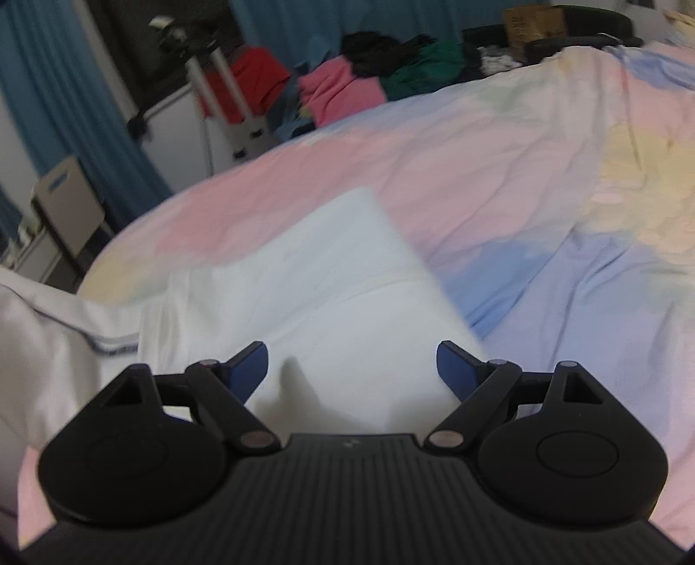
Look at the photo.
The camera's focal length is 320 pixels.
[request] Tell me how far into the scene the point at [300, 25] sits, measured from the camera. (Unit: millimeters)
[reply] The camera is separated from the point at [300, 25] by 1257 millimeters.
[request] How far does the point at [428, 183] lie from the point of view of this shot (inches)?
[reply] The point at [428, 183] has a depth from the camera of 15.2 inches.
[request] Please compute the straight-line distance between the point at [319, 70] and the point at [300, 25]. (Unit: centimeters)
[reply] The straight-line distance between the point at [319, 70] and the point at [300, 25] is 31.5 centimeters.
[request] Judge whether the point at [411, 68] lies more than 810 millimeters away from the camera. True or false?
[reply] true
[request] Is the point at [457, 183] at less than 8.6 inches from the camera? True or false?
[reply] false
